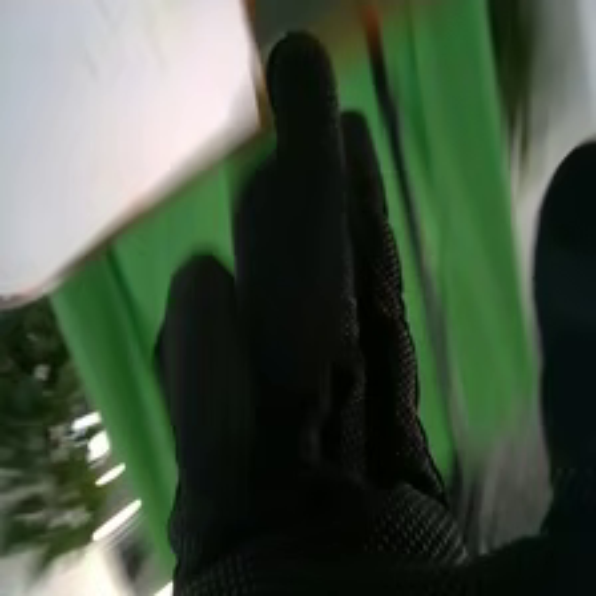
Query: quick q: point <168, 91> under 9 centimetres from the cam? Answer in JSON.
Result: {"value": false}
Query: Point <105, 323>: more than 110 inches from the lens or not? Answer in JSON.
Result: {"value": false}
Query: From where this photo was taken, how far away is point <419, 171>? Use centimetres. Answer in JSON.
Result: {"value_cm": 135.0}
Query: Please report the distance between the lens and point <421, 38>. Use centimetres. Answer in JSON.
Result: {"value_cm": 129.0}
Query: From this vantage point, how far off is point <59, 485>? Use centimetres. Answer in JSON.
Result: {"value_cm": 251.3}
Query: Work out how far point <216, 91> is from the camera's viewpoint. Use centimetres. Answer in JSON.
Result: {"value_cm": 27.0}
